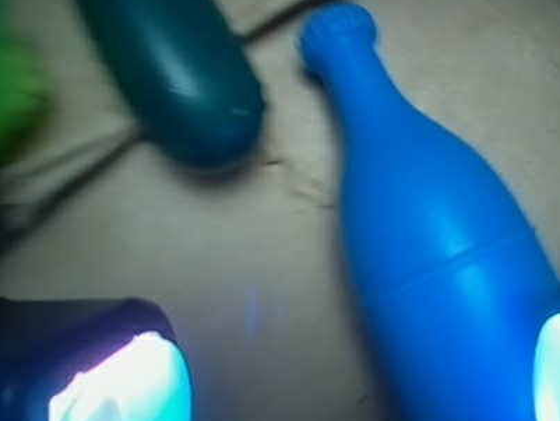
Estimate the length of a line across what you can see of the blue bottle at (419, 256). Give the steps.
Physical size ≈ 3.2 cm
Edges: (352, 279), (527, 221)
Size in the image = √((527 - 352)² + (279 - 221)²) = 184 px
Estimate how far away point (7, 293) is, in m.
0.097
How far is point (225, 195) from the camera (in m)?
0.101
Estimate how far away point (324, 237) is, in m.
0.100
